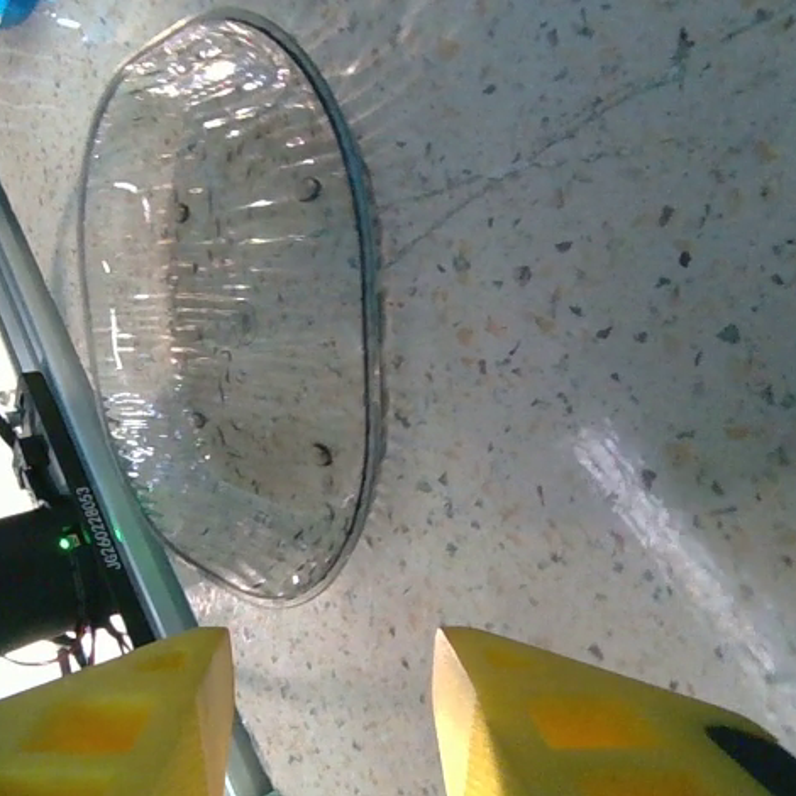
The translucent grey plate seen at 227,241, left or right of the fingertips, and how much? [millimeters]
Left: 28 mm.
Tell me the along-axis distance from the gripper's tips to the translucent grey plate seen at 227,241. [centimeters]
11.8 cm.
